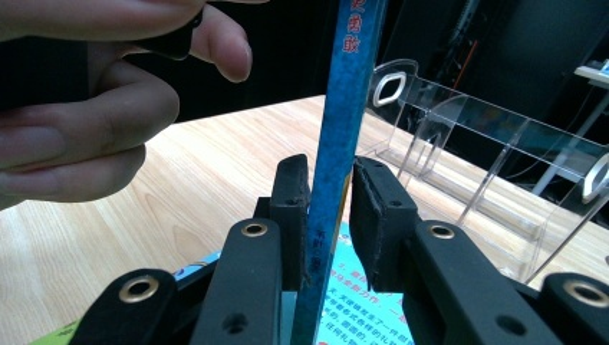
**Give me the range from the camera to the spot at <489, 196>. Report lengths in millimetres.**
452 millimetres.

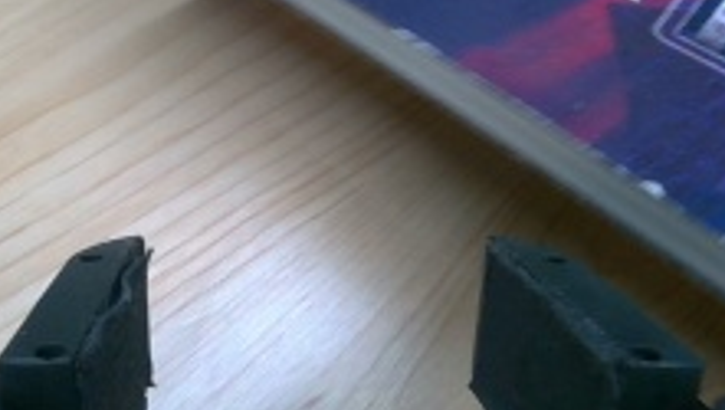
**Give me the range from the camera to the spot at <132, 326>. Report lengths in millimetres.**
83 millimetres.

